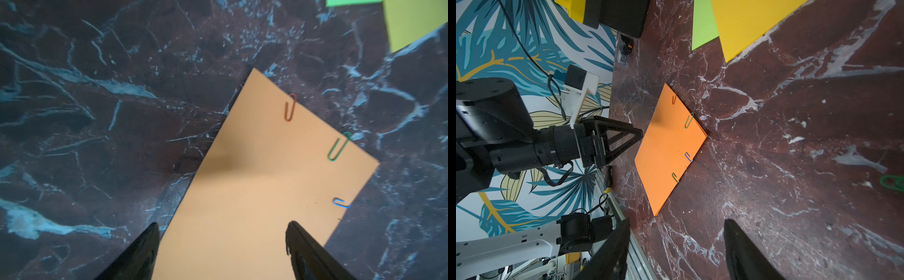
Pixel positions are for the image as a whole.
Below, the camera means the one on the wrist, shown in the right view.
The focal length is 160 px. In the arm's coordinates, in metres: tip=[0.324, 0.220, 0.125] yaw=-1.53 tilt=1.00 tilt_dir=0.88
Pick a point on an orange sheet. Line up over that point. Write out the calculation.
Orange sheet: pixel (664, 158)
Spot straight below the gripper: (759, 198)
Error right in the picture ≈ -0.178 m
Error up in the picture ≈ 0.041 m
Picture right, in the arm's axes = (cos(yaw), sin(yaw)) = (cos(-1.53), sin(-1.53)) = (0.041, -0.999)
Picture up, in the arm's axes = (-sin(yaw), cos(yaw)) = (0.999, 0.041)
Move = error right × picture right + error up × picture up = -0.178 × (0.041, -0.999) + 0.041 × (0.999, 0.041) = (0.034, 0.180) m
Target = tip + move = (0.324, 0.220) + (0.034, 0.180) = (0.358, 0.400) m
Length of the move = √(0.034² + 0.180²) = 0.183 m
Lined up to begin with (within 0.02 m)? 0.183 ≥ 0.02, so no
